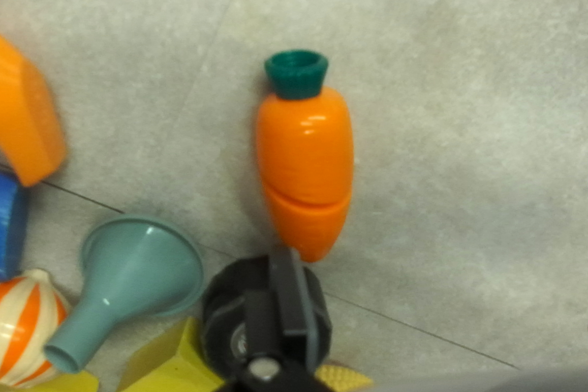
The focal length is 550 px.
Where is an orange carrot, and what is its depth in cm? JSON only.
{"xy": [307, 160], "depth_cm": 18.3}
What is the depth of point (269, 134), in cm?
18.4
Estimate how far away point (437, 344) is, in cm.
27.9
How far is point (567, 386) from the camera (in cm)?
8.0
